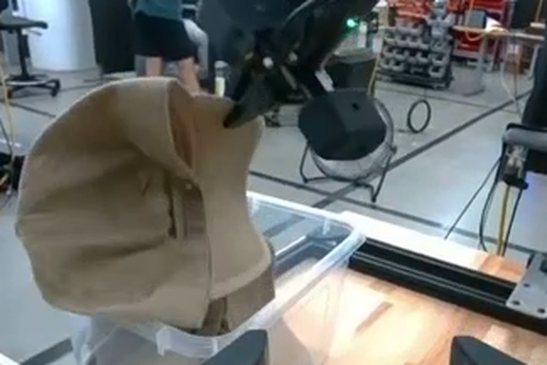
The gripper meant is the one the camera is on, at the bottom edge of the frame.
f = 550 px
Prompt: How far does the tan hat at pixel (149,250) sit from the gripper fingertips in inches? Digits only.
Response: 13.9

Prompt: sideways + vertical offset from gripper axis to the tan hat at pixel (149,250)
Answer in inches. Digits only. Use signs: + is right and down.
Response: (-5.6, 3.3)

